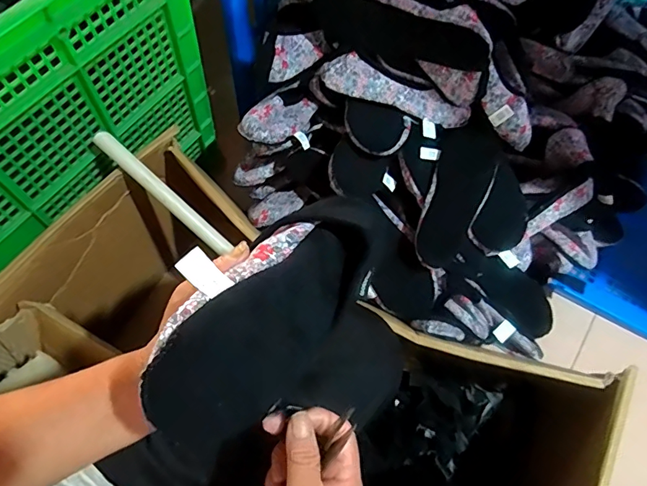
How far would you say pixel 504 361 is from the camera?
0.609 m

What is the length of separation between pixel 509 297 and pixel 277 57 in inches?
21.98

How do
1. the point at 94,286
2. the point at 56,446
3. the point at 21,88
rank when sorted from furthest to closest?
the point at 94,286
the point at 21,88
the point at 56,446

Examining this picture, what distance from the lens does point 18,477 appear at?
12.38 inches

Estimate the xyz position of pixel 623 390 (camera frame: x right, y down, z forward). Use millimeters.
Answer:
(366, 180, 584)

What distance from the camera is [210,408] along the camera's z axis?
0.296 metres

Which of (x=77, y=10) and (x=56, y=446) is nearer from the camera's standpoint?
(x=56, y=446)

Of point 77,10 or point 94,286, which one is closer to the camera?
point 77,10

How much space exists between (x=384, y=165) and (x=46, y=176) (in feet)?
1.685

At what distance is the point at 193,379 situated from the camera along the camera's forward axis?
0.286 meters

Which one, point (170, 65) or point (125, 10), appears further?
point (170, 65)

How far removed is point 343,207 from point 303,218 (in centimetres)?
4.1

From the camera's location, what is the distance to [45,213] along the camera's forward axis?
2.129 ft

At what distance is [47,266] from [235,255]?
1.388 ft

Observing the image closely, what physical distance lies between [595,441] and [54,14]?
0.797 meters

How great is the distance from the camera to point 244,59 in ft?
2.850

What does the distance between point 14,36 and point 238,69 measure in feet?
1.497

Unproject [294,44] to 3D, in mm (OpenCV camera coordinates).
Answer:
(-47, -316, 742)

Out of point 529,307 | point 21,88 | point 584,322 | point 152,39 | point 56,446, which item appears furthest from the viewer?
point 584,322

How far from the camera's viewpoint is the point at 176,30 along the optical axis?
671 mm

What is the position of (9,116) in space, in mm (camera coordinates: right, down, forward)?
(-364, -146, 525)

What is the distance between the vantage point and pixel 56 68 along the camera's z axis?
54.2 cm

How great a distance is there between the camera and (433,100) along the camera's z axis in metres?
0.768
